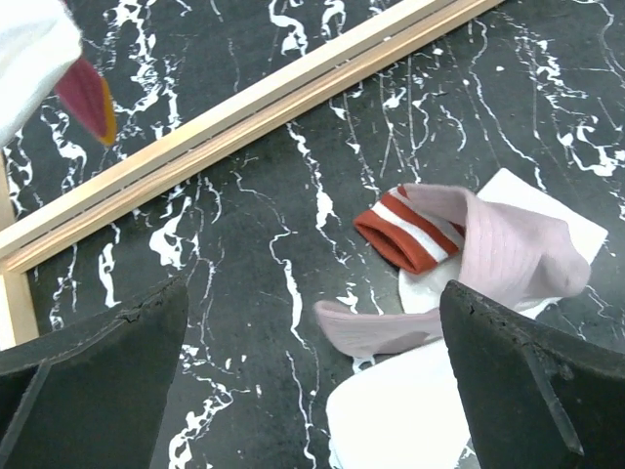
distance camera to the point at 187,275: 31.7 cm
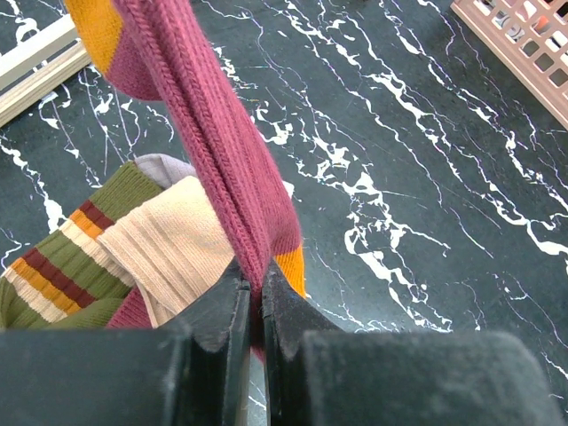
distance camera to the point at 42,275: 23.9 cm
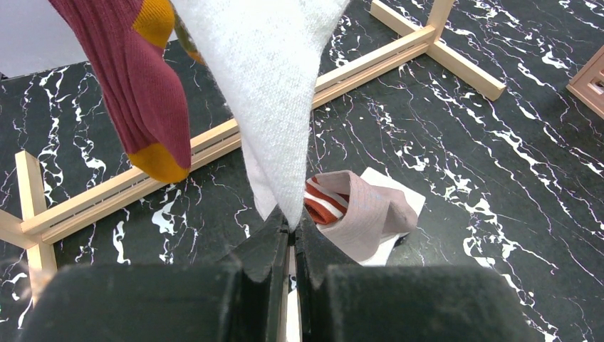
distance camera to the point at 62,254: 34.3 cm
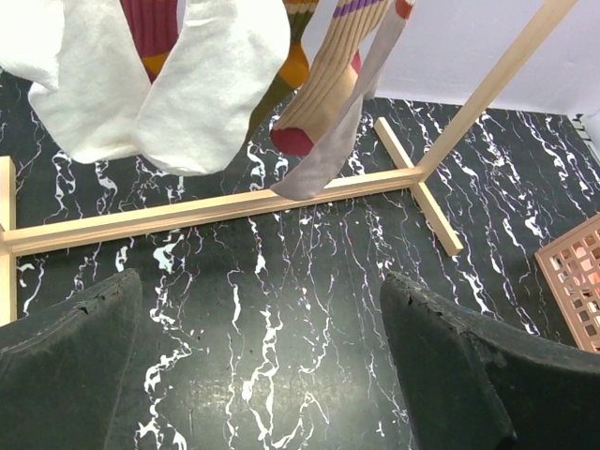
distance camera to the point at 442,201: 69.4 cm
